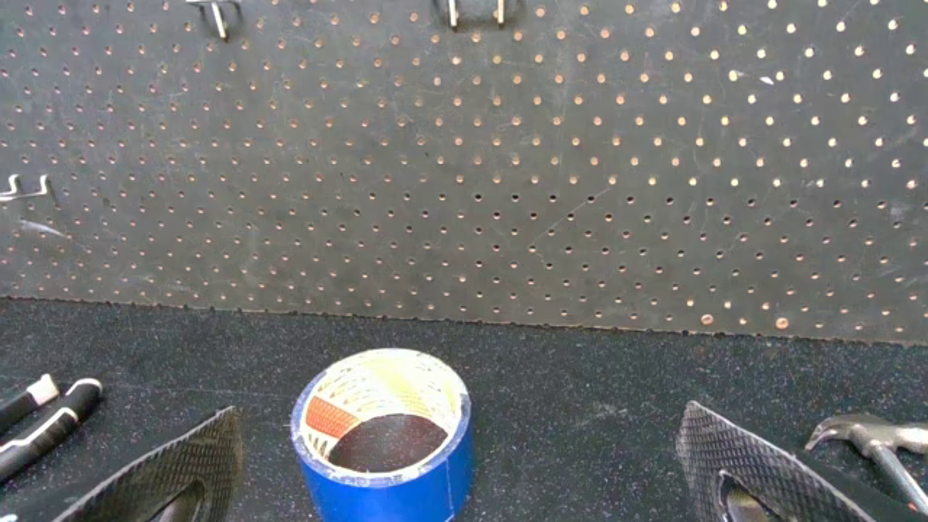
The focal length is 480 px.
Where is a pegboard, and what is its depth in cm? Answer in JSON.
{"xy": [606, 164], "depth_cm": 30.7}
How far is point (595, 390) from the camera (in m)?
0.309
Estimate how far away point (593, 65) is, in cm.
28.4
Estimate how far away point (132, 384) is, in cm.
33.4
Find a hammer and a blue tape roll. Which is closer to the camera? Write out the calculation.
Hammer: at (872, 434), depth ≈ 25.6 cm
Blue tape roll: at (416, 493), depth ≈ 21.2 cm
Depths: 21.2 < 25.6
Closer: blue tape roll
